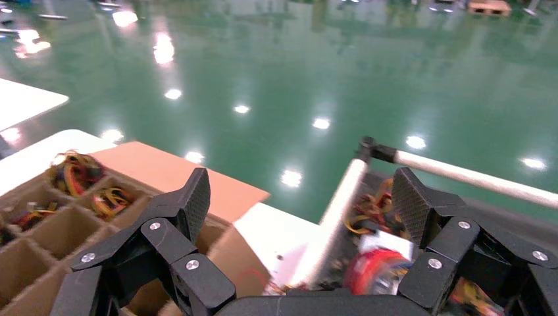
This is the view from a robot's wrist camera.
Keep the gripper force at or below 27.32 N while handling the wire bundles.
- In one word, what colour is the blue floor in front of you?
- Green
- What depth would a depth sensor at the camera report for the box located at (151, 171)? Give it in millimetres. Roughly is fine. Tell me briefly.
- Maybe 568 millimetres.
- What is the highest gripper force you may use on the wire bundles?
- 27.32 N
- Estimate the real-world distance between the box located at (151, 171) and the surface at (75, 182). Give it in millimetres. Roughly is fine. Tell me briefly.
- Looks like 135 millimetres.
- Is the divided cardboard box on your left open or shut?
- Open
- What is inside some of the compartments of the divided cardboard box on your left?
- Bundles of coloured wires
